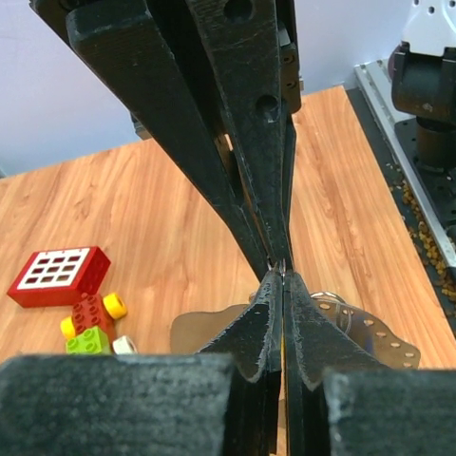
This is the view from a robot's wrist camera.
how much to nudge the hand left or right for the white grid seen at column 53, row 270
(in inches)
10.9 inches left
How much does the wrist need to advance for the fingertips to be even with the white grid seen at column 53, row 270 in inches?
7.3 inches
